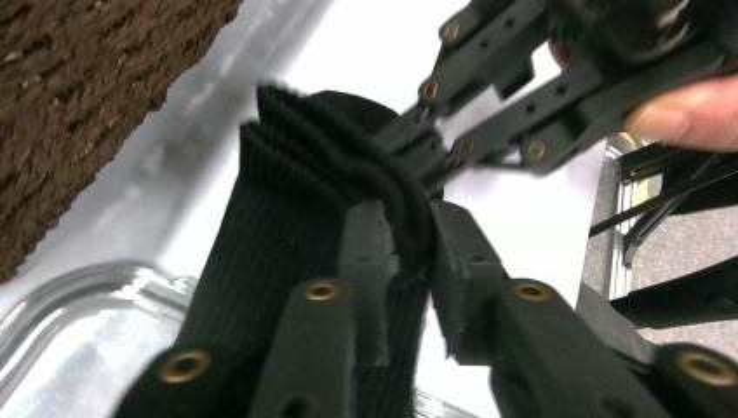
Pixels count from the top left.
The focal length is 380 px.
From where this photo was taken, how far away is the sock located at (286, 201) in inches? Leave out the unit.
5
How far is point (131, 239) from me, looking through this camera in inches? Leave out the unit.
5
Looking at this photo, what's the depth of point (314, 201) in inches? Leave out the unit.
5
